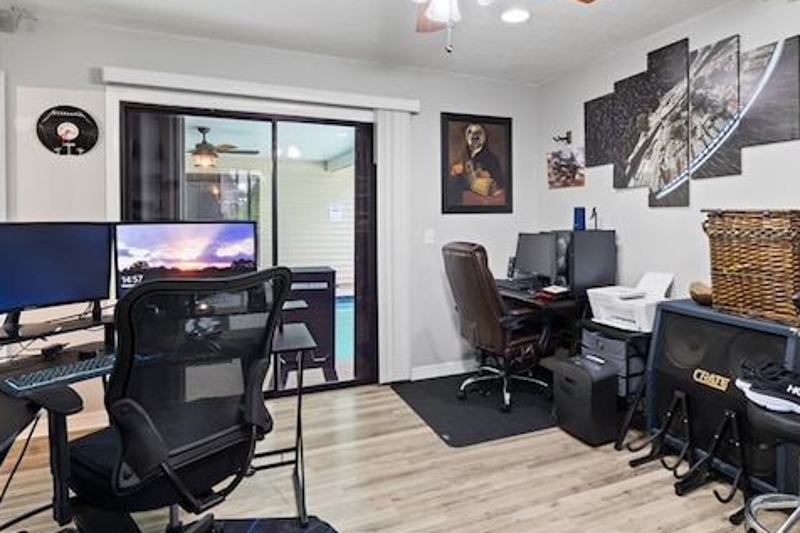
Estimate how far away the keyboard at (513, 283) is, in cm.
385.2
